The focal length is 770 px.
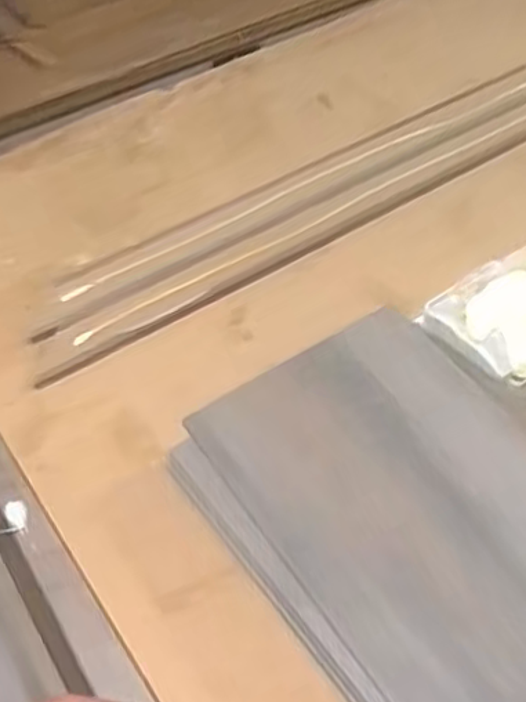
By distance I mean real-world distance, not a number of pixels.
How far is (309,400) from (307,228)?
217mm

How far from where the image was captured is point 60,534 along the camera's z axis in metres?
0.549

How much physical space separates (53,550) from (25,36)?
4.675 feet

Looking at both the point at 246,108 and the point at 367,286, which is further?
the point at 246,108

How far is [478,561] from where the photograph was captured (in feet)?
1.612

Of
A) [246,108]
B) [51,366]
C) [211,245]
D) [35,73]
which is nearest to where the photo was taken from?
[51,366]

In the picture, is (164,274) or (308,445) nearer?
(308,445)

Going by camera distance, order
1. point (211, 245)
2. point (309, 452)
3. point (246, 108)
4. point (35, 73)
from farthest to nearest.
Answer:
1. point (35, 73)
2. point (246, 108)
3. point (211, 245)
4. point (309, 452)

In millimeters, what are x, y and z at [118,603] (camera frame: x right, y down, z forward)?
(-98, 170, 514)

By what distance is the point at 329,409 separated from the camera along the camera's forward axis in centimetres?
55.5

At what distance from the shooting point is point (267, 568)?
0.514 meters

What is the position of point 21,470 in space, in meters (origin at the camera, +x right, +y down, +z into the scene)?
(-0.179, 0.089, 0.574)

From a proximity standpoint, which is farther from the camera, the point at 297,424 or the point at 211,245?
the point at 211,245

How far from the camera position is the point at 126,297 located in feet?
2.205

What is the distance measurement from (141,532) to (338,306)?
0.841 ft

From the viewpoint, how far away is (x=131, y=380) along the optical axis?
2.069ft

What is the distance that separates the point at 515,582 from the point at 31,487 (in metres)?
0.346

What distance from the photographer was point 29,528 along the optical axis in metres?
0.545

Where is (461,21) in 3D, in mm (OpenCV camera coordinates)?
(219, -362, 861)

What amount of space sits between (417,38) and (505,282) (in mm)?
368

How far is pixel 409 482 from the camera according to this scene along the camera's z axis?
1.732ft

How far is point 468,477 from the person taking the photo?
523mm

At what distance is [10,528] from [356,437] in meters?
0.252
